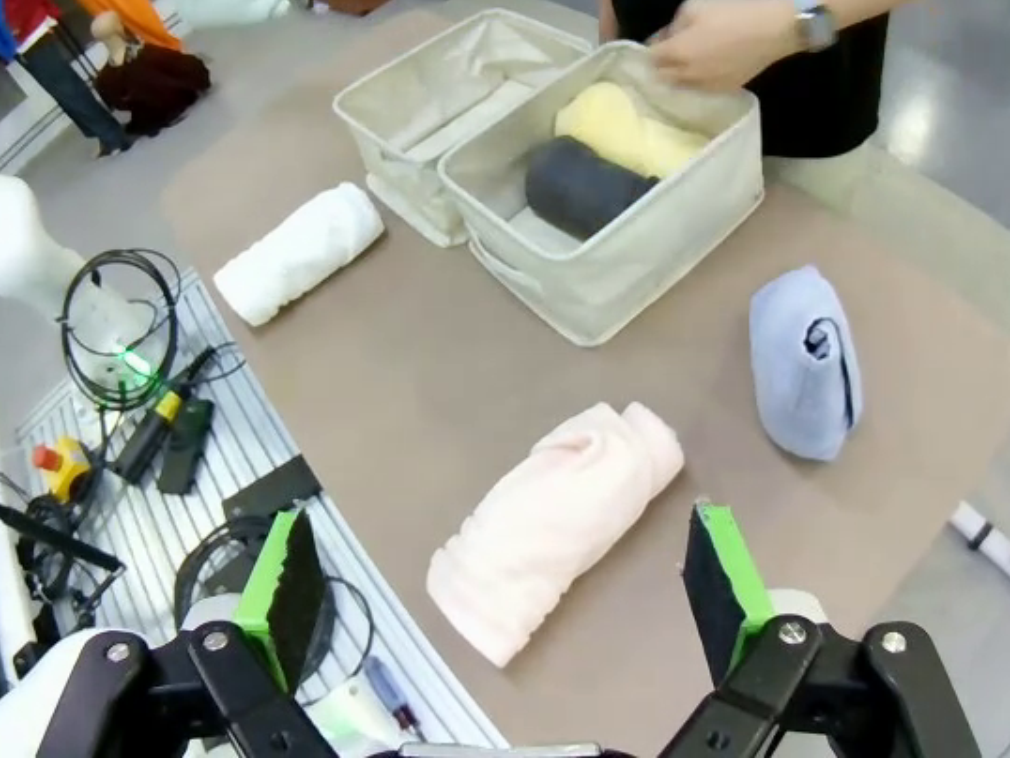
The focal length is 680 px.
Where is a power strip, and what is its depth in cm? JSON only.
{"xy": [153, 411], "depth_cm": 94.0}
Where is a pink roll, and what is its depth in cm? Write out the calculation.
Location: (556, 524)
Edges: (455, 626), (648, 411)
Size in pixels = √((648 − 455)² + (626 − 411)²) = 289 px
Physical size ≈ 23.4 cm
Depth = focal length × physical size / size in pixels = 680 × 23.4 / 289 = 55.1 cm
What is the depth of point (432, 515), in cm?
61.7
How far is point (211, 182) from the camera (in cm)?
104.8
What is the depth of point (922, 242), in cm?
164.1
